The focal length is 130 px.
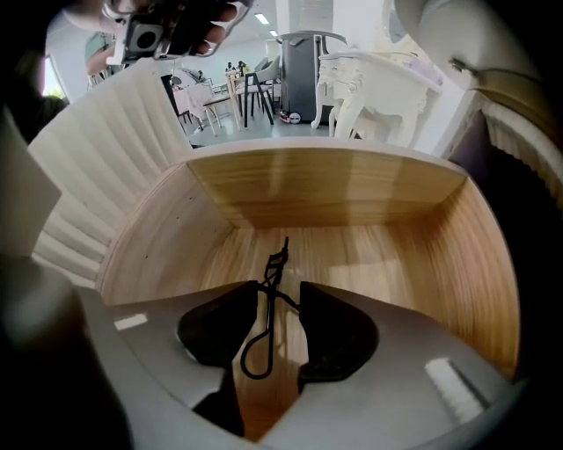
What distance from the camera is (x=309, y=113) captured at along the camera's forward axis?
1291mm

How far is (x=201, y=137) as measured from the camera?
1468mm

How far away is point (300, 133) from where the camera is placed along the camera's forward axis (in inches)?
50.45

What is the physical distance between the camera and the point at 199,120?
1.492 m

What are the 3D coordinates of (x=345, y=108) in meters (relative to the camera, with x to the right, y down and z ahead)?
(0.276, -0.490, 0.440)

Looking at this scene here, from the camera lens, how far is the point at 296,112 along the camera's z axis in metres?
1.312

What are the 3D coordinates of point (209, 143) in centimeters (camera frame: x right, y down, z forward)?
(-85.0, -91.9, 132.9)

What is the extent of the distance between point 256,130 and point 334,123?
0.903 meters

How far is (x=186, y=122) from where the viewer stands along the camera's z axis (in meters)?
1.993

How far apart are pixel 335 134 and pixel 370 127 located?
1.118 feet

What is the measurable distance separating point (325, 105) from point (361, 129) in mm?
839

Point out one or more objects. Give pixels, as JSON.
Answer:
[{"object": "open wooden drawer", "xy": [325, 188]}, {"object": "black eyelash curler", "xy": [269, 302]}]

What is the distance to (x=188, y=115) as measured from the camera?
6.121 ft

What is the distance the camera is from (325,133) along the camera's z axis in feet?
4.141
